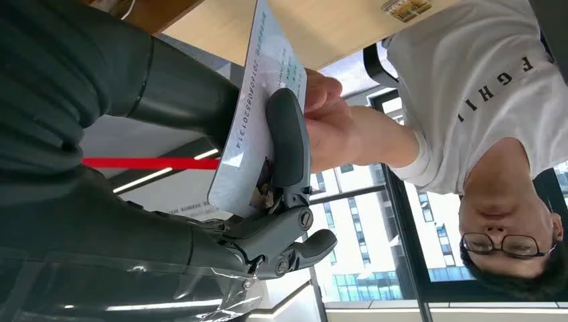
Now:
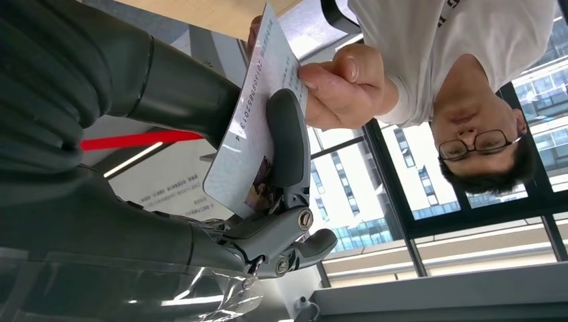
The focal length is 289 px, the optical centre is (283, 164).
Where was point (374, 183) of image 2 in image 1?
[389, 233]
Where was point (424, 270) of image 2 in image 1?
out of view
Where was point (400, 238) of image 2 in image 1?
[412, 297]
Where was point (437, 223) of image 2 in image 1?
[453, 289]
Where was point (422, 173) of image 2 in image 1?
[440, 230]
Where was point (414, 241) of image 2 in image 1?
[427, 304]
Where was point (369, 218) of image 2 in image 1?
[379, 269]
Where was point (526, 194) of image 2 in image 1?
hidden
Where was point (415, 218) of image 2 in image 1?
[430, 278]
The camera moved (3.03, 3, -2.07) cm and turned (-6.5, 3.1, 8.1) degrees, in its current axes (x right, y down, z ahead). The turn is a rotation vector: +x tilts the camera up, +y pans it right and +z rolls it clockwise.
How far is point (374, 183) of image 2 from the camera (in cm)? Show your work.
Same point in image 1: (389, 233)
Lens distortion: small
Without the rotation = (389, 233) rotated by (6.5, -3.1, -8.1) degrees = (376, 184)
Shift in x = 376 - 374 = 2 px, too small to triangulate
Depth ≈ 411.3 cm
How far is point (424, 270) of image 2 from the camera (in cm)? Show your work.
Same point in image 1: out of view, so can't triangulate
Depth ≈ 380.7 cm
